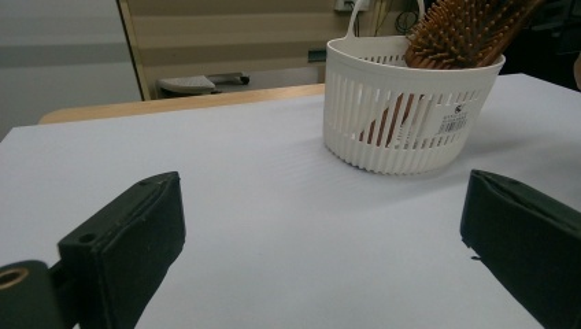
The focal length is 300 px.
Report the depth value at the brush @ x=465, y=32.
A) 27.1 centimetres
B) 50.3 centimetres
A) 27.1 centimetres
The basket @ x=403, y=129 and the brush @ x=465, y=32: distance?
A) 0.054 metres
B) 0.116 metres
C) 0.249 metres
B) 0.116 metres
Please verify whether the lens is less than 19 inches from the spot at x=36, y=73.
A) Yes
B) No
B) No
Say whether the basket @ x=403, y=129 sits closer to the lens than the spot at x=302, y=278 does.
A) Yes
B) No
B) No
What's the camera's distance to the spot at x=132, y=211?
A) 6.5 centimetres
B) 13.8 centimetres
A) 6.5 centimetres
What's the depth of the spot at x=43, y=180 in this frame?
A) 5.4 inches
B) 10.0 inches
B) 10.0 inches
